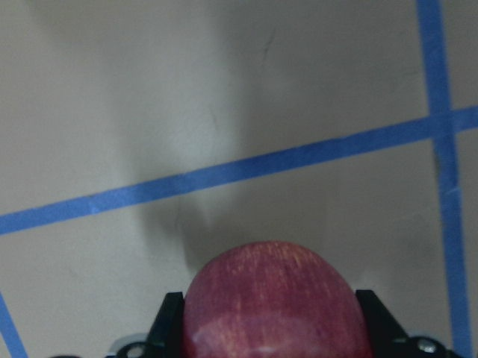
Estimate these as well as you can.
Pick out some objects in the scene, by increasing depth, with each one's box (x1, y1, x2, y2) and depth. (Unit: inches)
blue tape: [416, 0, 472, 357], 6.1 in
blue tape: [0, 119, 430, 235], 6.1 in
blue tape: [0, 293, 28, 358], 7.4 in

